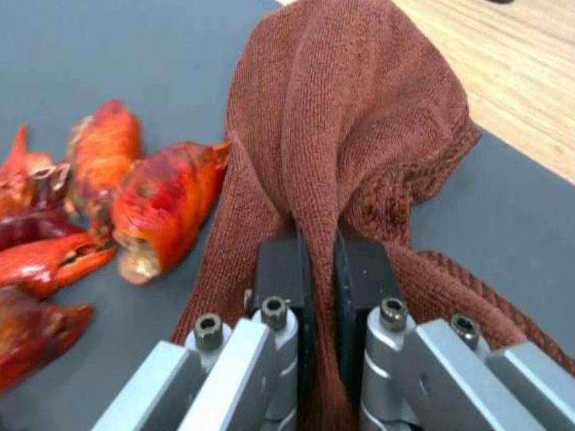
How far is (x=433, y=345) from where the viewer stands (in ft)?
0.230

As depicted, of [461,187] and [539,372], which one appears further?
[461,187]

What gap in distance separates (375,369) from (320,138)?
0.210ft

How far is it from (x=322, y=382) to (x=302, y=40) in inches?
3.97

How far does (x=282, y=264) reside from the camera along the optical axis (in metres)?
0.100

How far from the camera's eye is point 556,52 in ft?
0.703

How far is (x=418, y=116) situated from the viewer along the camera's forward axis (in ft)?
0.489

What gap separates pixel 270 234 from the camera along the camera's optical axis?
5.14 inches

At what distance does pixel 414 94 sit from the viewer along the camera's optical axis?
0.497 ft

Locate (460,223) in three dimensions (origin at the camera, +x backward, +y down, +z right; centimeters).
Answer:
(-14.7, 0.3, 7.6)

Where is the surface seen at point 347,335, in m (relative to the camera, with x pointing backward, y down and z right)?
(-0.092, 0.025, 0.017)

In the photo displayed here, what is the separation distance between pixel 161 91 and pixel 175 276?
86 millimetres

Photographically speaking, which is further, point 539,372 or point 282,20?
point 282,20

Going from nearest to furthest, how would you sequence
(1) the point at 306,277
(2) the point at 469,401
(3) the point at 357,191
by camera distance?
(2) the point at 469,401 < (1) the point at 306,277 < (3) the point at 357,191

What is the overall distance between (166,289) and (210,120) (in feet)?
0.237

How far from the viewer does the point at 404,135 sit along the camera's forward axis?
0.145 m

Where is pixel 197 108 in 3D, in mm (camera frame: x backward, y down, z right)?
(-180, -43, -49)

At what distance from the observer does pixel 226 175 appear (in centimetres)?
14.2

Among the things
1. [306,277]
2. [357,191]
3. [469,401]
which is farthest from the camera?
[357,191]

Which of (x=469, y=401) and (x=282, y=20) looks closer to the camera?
(x=469, y=401)

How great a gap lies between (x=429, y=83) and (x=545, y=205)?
0.064 metres

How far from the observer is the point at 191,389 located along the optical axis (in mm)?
77

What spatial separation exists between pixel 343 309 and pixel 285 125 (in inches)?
2.41
